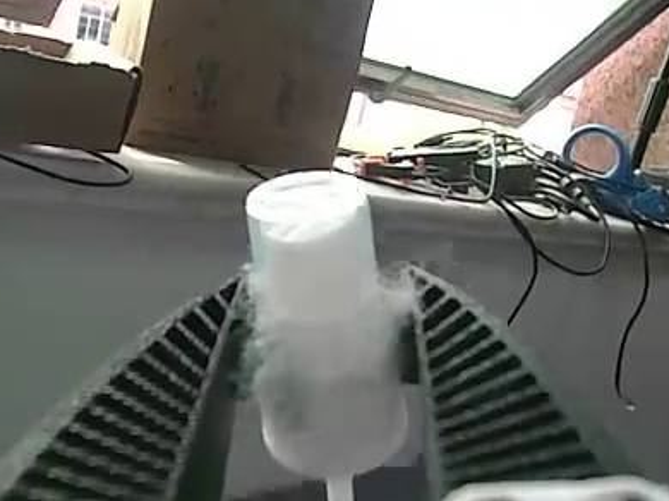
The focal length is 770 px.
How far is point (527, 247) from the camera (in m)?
0.76
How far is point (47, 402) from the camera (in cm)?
50.2
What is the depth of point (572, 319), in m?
0.84
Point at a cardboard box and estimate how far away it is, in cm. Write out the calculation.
Pixel: (246, 2)
Edges: (123, 2), (361, 55)
Size in pixels = sqrt((361 - 123)^2 + (55 - 2)^2) = 244 px
Physical size: about 18.7 cm
Distance from the camera = focal length * physical size / size in pixels = 770 * 18.7 / 244 = 59.0 cm
